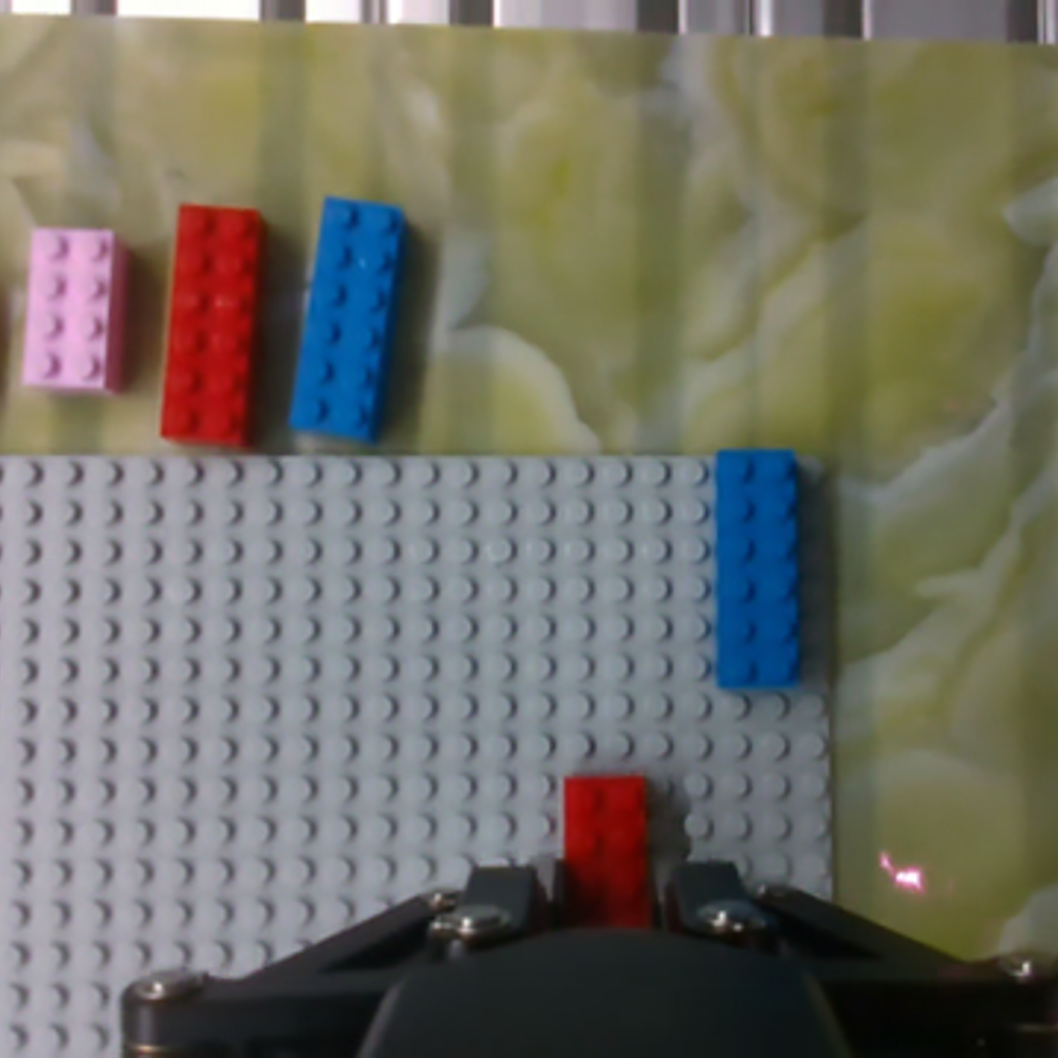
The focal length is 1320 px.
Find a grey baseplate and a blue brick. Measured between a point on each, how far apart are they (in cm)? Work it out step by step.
Grey baseplate: at (119, 736), depth: about 26.6 cm
Blue brick: at (759, 568), depth: about 26.4 cm
Gap across the image: about 13.2 cm
Depth gap = 26.6 - 26.4 = 0.2 cm
Distance = sqrt(gap across the image^2 + depth gap^2) = sqrt(13.2^2 + 0.2^2) = 13.2 cm
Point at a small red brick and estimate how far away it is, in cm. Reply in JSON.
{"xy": [609, 824], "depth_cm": 25.8}
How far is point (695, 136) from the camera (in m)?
0.282
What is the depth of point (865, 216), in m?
0.282
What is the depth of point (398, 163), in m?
0.280
